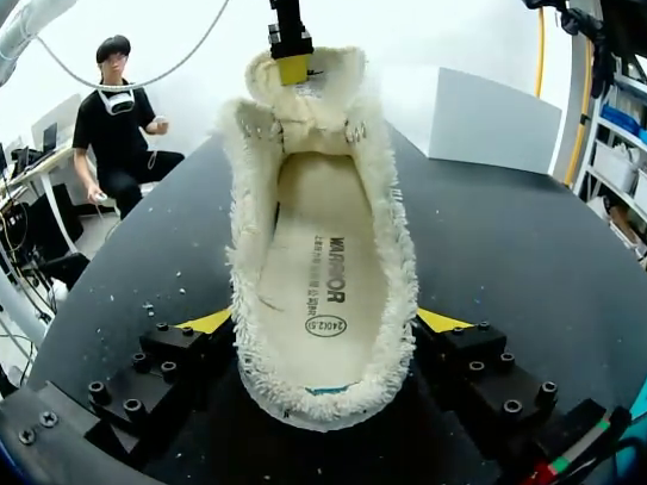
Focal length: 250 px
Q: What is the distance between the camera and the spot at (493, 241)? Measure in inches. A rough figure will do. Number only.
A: 7
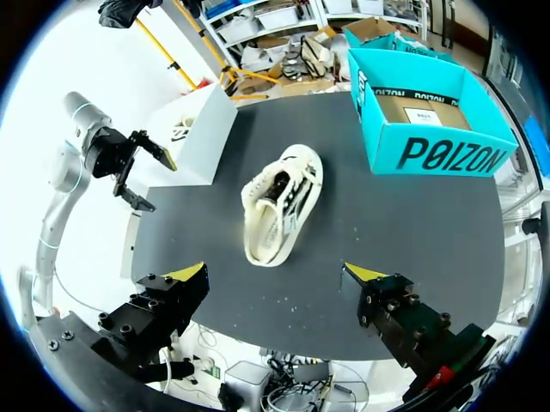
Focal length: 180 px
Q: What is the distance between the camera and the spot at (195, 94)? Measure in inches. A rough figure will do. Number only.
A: 19
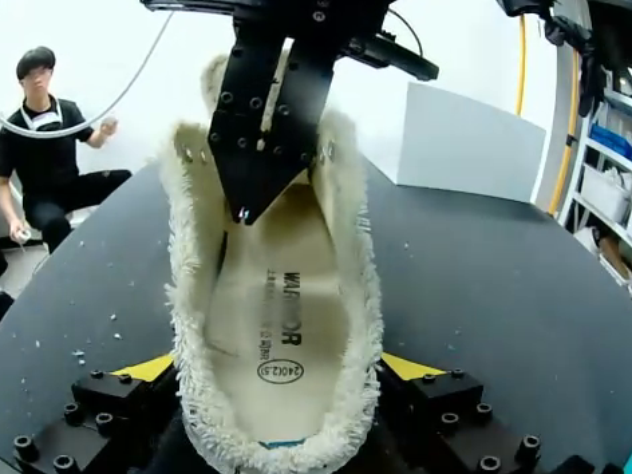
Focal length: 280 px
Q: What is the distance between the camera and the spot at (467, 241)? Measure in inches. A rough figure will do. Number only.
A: 10
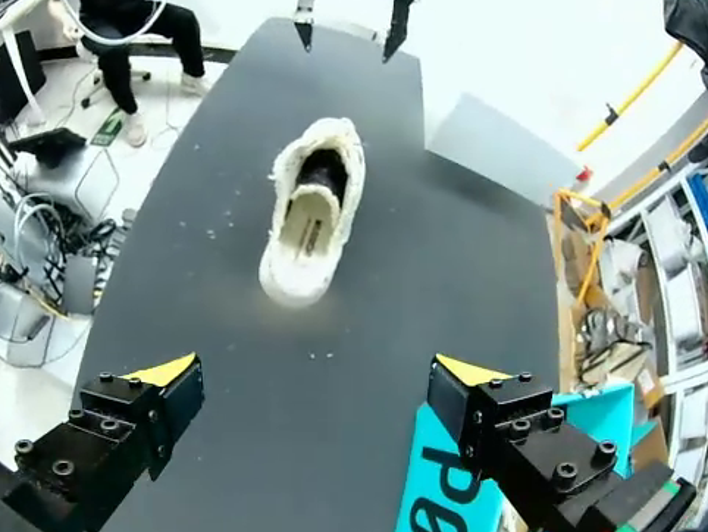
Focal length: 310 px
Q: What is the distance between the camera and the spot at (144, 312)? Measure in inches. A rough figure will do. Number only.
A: 11
